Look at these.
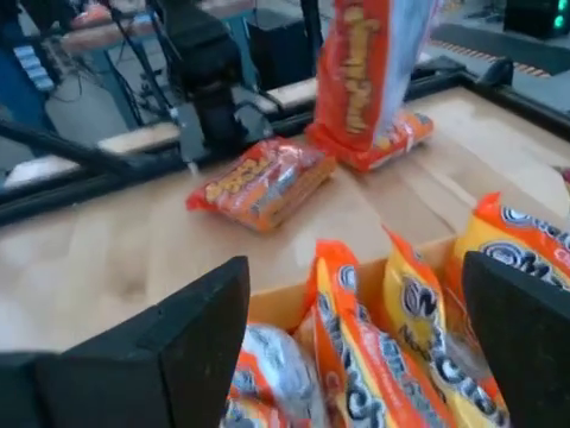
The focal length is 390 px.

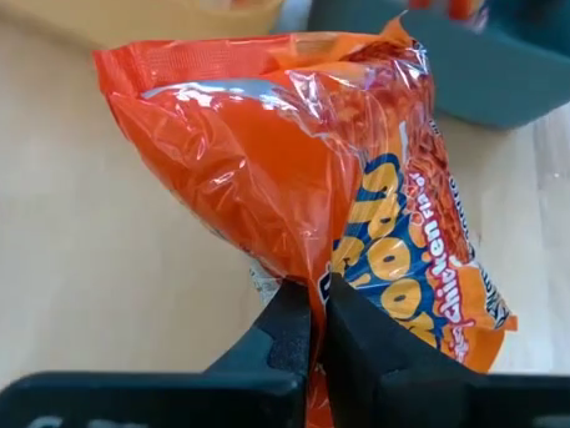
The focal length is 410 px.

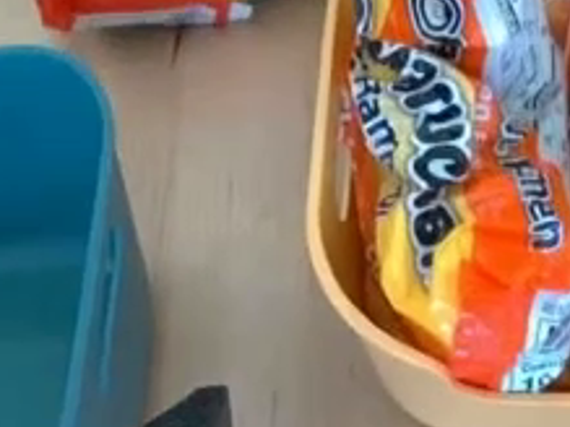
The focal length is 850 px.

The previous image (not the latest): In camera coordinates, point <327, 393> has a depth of 0.091 metres.
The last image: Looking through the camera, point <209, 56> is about 0.343 metres away.
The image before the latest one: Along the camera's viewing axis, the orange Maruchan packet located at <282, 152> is 0.096 metres out.
